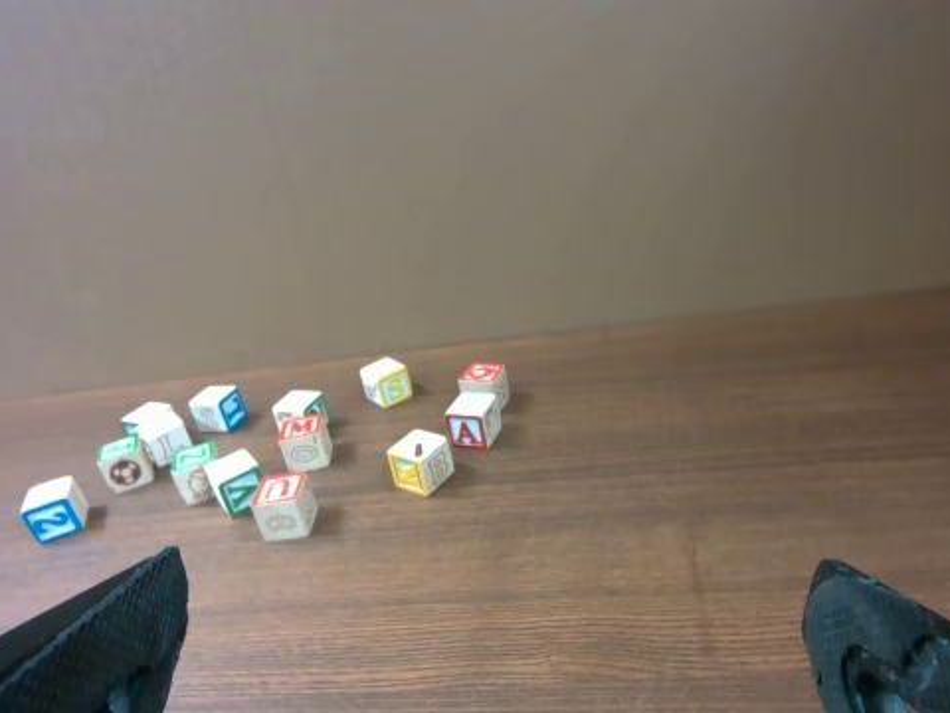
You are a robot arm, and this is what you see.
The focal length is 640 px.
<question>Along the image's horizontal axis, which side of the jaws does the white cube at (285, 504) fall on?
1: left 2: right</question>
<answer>1</answer>
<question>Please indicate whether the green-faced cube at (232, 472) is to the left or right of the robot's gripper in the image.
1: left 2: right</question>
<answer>1</answer>
